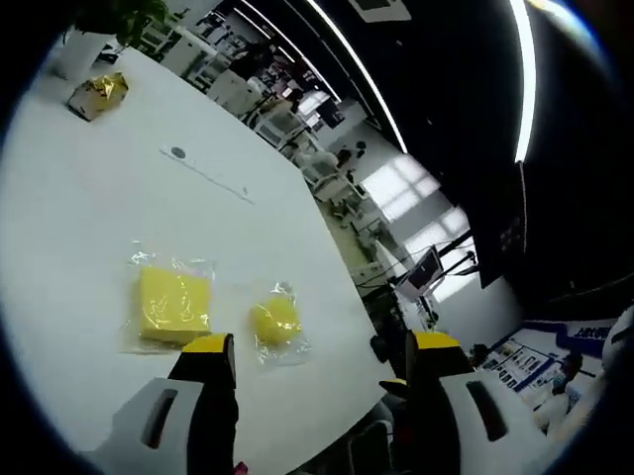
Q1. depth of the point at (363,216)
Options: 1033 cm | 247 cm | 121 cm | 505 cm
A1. 505 cm

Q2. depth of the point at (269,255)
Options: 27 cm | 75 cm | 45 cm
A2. 45 cm

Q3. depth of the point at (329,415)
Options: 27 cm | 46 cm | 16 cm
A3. 27 cm

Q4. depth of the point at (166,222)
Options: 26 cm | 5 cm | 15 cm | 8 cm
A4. 26 cm

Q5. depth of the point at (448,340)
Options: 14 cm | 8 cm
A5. 8 cm

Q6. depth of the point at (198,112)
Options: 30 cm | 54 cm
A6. 54 cm

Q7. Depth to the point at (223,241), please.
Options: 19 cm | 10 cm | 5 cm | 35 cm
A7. 35 cm

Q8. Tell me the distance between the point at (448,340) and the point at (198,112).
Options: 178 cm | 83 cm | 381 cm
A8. 83 cm

